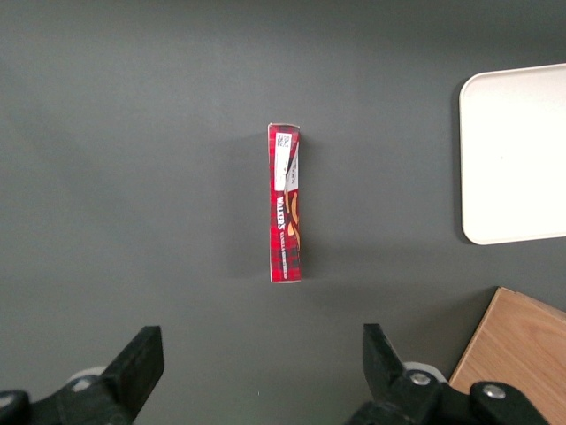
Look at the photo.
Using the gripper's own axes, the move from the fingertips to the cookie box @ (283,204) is 1cm to the right, 2cm up and 29cm forward.
